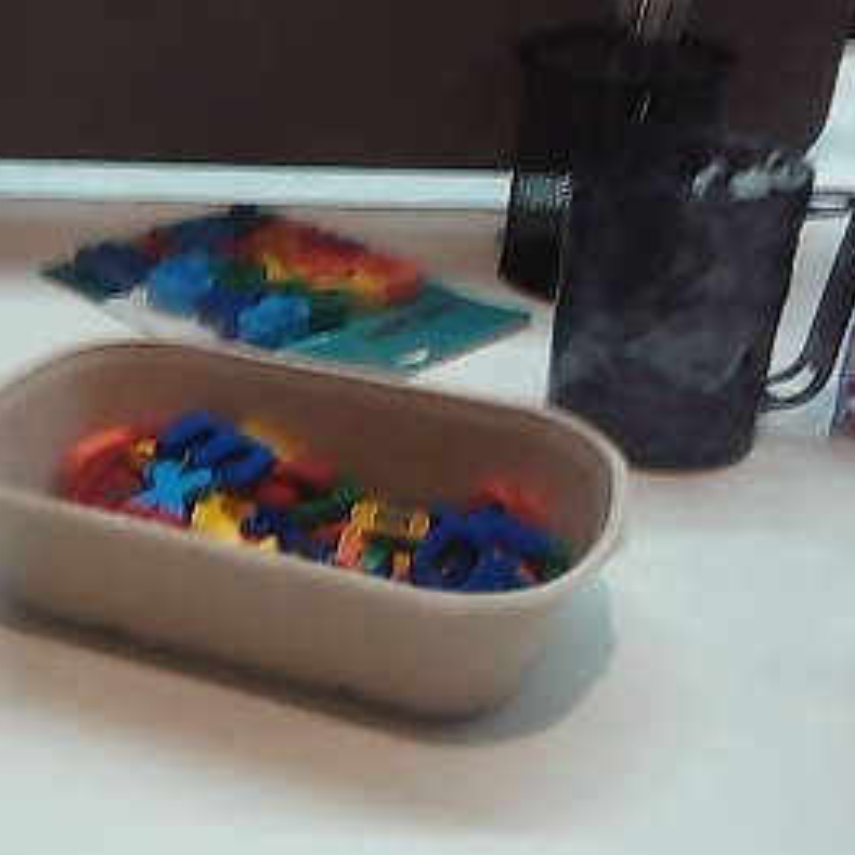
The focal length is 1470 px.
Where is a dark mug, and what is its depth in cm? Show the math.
Location: (687, 222)
Edge pixels: (695, 466), (733, 133)
Apparent size = √((733 - 695)² + (466 - 133)²) = 335 px
Actual size ≈ 11.5 cm
Depth = focal length × actual size / apparent size = 1470 × 11.5 / 335 = 50.5 cm
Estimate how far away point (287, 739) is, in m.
0.376
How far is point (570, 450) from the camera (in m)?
0.420
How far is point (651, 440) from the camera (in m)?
0.498
